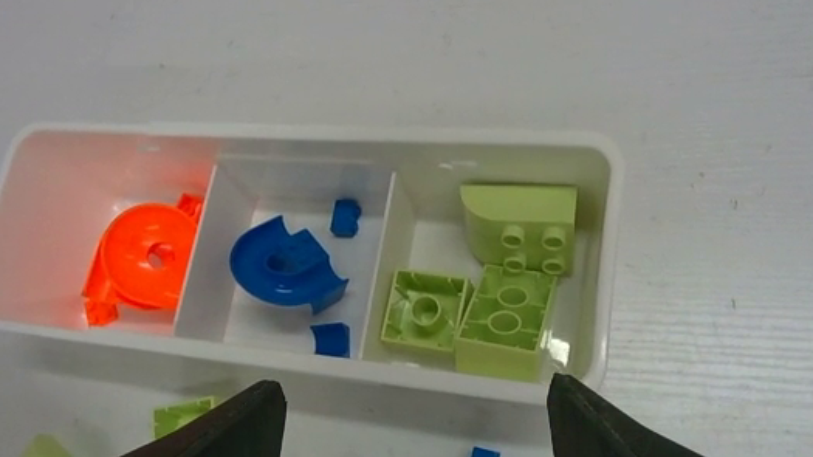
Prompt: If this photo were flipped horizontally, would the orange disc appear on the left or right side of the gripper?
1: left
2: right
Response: 2

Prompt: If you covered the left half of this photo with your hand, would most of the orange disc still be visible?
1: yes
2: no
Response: 2

